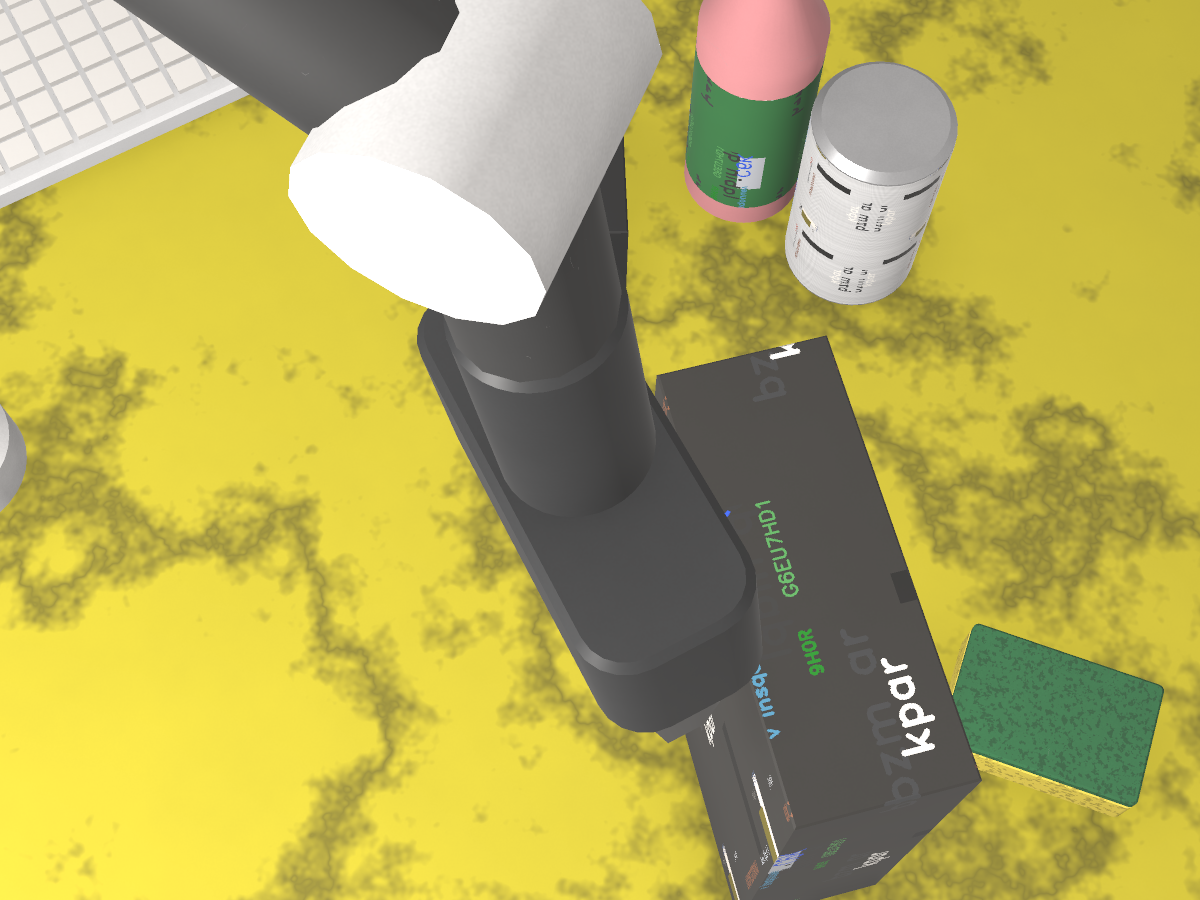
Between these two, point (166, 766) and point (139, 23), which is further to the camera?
point (139, 23)

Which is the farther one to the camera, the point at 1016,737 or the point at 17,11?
the point at 17,11

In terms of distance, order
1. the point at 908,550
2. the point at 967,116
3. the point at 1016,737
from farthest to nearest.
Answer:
the point at 967,116 → the point at 908,550 → the point at 1016,737

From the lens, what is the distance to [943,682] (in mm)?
555

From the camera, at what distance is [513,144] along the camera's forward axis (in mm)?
301

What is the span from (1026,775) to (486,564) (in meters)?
0.27

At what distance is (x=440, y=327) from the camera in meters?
0.48

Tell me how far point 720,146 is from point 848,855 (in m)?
0.36

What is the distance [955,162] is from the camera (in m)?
0.89

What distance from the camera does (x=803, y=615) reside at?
1.849ft

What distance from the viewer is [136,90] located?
0.89 metres

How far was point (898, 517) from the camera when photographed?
81.5cm

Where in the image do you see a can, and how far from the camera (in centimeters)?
(868, 180), 75.0 centimeters

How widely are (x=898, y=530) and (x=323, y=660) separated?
0.917ft

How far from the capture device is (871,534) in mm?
575

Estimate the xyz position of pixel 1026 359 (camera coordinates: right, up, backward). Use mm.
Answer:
(214, 45, -848)

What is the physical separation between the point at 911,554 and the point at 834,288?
139 mm

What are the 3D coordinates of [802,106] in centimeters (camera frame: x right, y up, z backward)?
(9.5, 16.1, -79.5)
